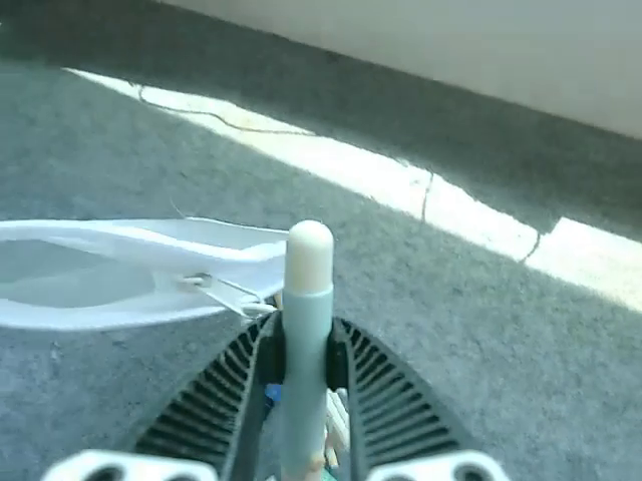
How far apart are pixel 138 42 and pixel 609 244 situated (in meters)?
0.517

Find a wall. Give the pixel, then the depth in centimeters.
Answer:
(451, 49), 42.4 centimeters

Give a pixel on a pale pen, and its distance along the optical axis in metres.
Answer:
(306, 302), 0.116 metres

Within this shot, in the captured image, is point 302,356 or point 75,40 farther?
point 75,40

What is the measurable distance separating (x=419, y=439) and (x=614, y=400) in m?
0.286

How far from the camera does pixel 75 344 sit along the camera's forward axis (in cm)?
33.6

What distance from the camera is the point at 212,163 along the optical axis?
1.378ft

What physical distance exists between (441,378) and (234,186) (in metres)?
0.236

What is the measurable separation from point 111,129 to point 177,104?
0.221ft

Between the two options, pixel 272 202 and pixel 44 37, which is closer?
pixel 272 202

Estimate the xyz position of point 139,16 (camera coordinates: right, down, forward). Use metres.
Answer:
(-0.228, -0.266, 0.537)

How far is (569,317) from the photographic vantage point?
1.090 ft

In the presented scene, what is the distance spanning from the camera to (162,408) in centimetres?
8.7

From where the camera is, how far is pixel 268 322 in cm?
12.1

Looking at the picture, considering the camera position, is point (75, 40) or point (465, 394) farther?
point (75, 40)

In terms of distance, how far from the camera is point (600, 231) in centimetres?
36.7

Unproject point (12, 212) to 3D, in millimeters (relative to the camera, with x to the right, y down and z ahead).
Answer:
(-283, -25, 400)

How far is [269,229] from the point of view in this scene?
38.0 centimetres

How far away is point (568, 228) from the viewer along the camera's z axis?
370mm
